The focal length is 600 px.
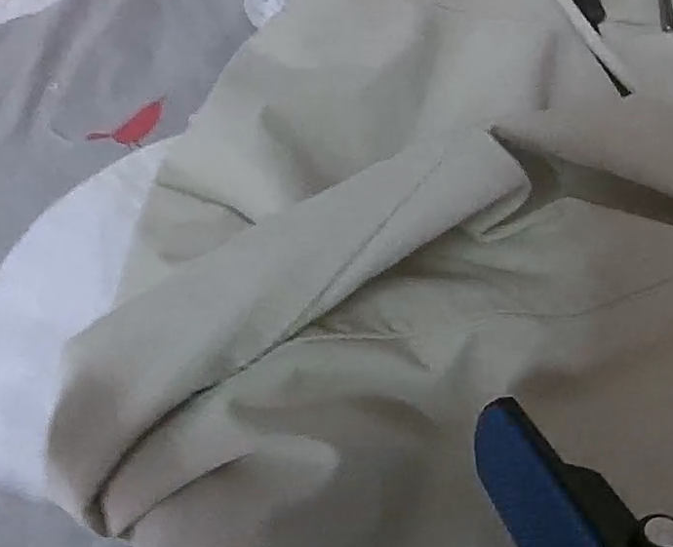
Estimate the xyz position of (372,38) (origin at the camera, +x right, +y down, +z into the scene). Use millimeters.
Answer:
(14, -81, 200)

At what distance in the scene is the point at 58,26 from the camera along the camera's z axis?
253 millimetres

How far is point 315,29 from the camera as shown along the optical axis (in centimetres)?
20.2

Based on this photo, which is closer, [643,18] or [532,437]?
[532,437]

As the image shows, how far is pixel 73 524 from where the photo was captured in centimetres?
14.9

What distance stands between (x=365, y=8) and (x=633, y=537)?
187mm

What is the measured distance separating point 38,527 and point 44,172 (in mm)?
132

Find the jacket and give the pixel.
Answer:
(566,219)

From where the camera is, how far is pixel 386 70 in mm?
196

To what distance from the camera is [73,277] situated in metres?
0.19

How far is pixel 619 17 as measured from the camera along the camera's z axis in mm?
224

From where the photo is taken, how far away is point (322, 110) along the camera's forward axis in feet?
0.63

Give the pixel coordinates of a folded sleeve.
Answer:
(224, 317)

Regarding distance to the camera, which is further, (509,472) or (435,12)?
(435,12)

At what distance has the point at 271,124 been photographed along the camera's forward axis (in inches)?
7.32

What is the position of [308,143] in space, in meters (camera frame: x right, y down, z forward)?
(-0.008, -0.040, 0.186)

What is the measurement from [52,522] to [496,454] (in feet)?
0.40

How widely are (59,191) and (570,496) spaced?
7.62 inches

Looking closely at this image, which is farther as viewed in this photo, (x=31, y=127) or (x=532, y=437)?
(x=31, y=127)
